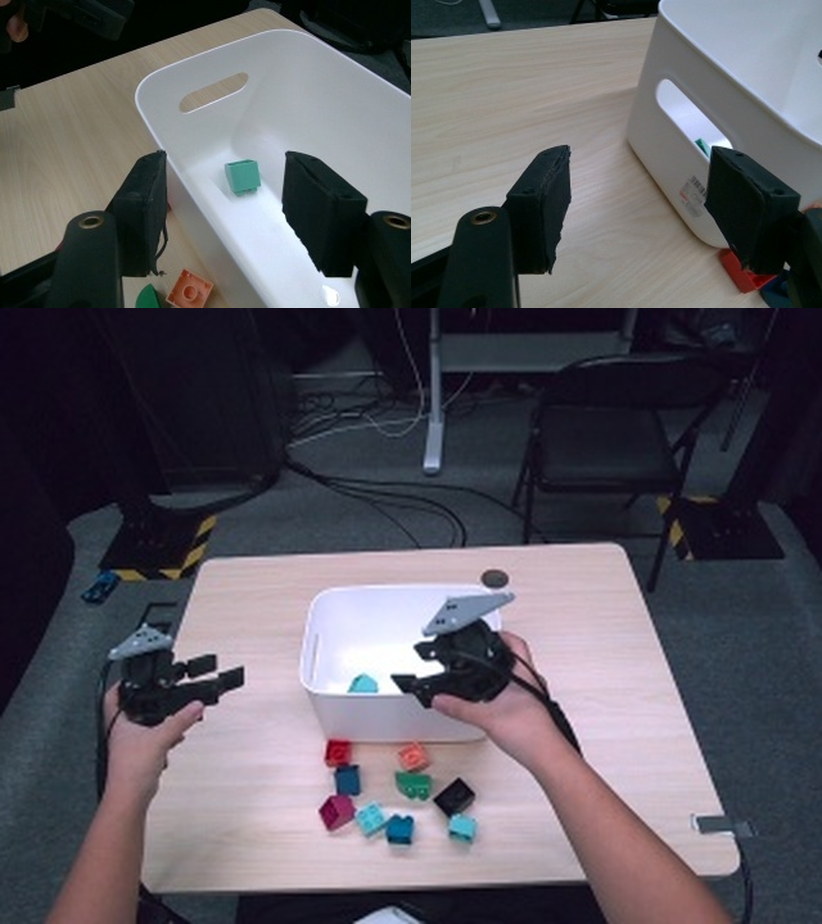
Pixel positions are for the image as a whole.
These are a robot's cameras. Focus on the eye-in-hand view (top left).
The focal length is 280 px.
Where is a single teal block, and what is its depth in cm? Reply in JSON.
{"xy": [243, 176], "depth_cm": 30.5}
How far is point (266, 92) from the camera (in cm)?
31.7
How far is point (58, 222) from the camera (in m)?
0.31
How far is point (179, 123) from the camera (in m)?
0.28
